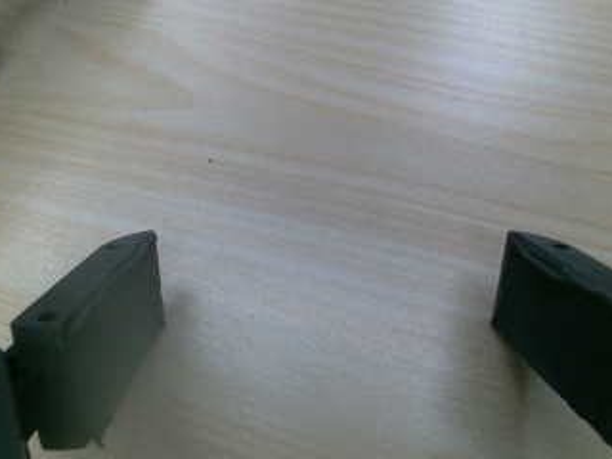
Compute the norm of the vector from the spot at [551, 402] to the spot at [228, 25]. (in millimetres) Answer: 156 millimetres.
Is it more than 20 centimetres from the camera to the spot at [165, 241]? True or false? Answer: False.
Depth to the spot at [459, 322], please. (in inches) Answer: 4.1 inches.
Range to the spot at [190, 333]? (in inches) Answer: 4.0 inches.
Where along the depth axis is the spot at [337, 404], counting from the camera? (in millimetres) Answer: 95 millimetres.
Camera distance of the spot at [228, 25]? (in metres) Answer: 0.155 metres.
